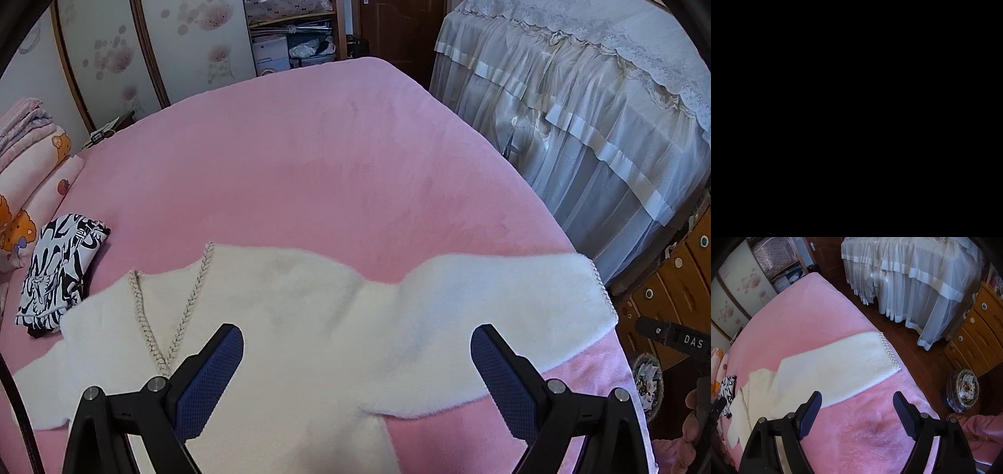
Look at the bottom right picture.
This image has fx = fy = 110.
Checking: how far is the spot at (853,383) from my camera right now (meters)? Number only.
0.26
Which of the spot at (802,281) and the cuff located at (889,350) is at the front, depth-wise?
cuff located at (889,350)
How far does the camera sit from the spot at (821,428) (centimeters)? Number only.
23
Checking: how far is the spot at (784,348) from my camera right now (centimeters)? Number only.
37
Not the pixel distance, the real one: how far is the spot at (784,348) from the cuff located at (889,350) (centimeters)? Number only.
38
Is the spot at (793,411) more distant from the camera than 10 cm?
yes
